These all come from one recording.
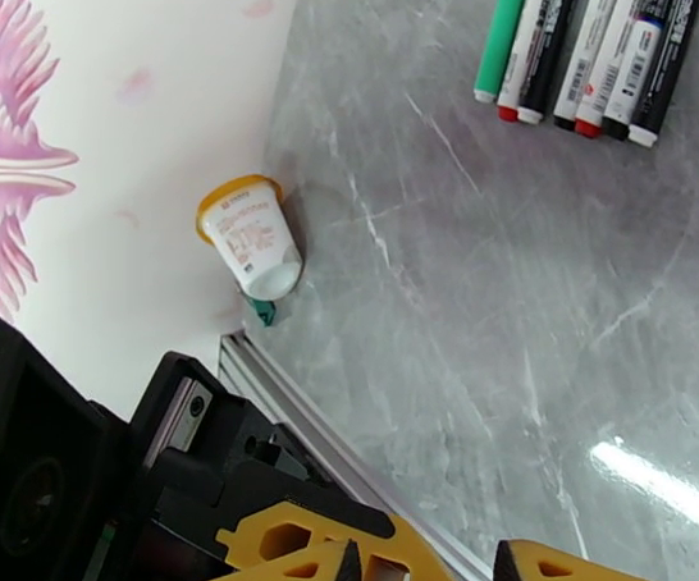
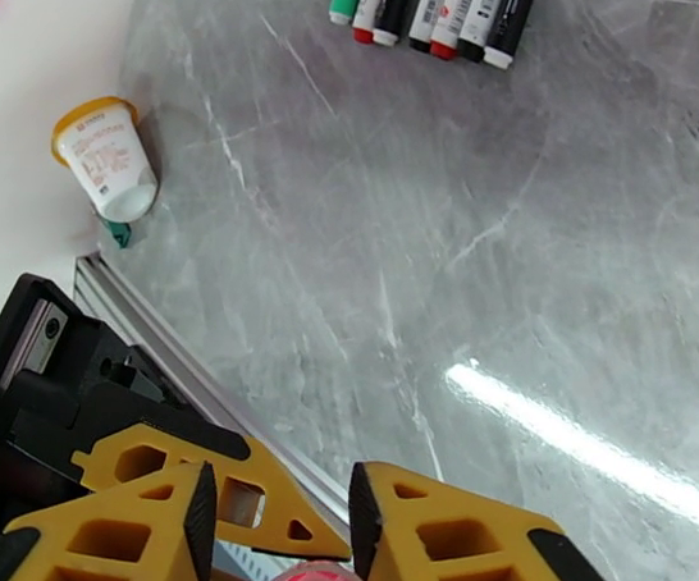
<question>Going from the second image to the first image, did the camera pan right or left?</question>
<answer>left</answer>
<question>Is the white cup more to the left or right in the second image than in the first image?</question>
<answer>left</answer>
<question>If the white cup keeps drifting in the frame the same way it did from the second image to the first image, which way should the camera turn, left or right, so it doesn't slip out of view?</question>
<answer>right</answer>
